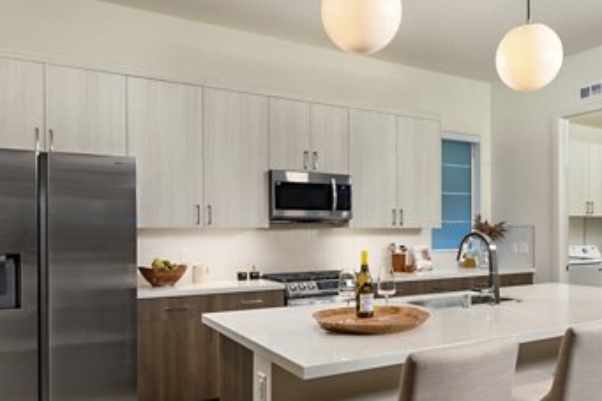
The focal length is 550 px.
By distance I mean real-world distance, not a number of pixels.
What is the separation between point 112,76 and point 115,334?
178 cm

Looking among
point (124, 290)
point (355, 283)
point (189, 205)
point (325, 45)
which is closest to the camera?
point (355, 283)

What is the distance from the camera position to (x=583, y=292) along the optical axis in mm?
2973

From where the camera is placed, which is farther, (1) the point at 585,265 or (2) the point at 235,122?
(1) the point at 585,265

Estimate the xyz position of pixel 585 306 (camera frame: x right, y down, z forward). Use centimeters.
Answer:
(138, 51, 246)

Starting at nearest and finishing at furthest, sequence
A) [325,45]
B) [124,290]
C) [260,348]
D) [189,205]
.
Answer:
[260,348], [124,290], [189,205], [325,45]

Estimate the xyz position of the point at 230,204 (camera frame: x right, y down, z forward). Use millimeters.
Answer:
(-528, 37, 4354)

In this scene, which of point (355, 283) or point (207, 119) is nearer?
point (355, 283)

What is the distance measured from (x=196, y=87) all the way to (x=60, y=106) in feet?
3.03

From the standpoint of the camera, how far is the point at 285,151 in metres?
4.58

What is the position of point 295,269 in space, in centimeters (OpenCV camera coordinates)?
(-3, 61, 483)

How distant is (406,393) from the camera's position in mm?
1387

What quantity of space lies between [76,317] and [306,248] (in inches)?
80.8

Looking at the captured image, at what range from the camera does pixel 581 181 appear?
5931mm

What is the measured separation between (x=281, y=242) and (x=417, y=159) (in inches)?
61.3

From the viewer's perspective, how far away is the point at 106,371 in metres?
3.41

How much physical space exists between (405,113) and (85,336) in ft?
10.8

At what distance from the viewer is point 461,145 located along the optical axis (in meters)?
5.98

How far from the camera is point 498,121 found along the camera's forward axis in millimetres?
5889

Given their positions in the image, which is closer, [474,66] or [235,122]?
[235,122]

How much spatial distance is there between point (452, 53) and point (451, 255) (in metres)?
2.06

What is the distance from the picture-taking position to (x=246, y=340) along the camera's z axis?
1933 millimetres

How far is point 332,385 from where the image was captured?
2001mm
